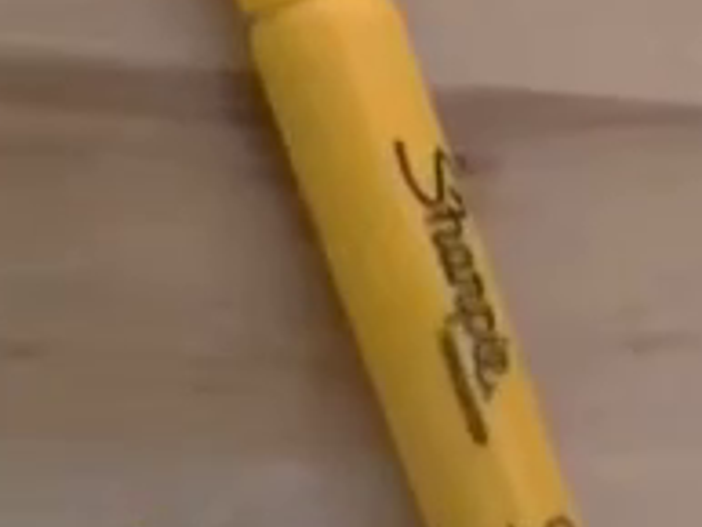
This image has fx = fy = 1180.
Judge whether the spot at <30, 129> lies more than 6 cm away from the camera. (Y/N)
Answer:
Y
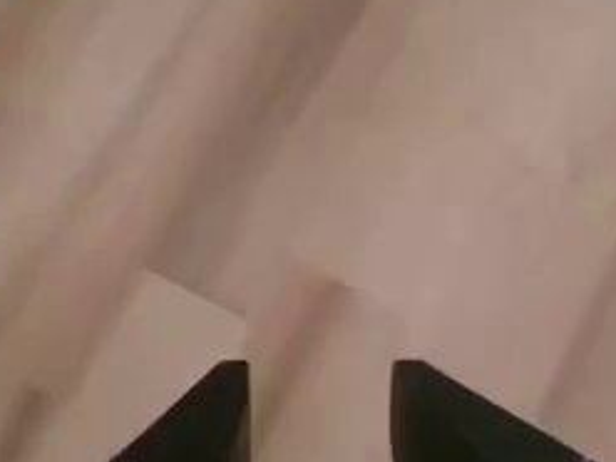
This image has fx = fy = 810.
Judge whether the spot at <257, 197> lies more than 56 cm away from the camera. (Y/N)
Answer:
N
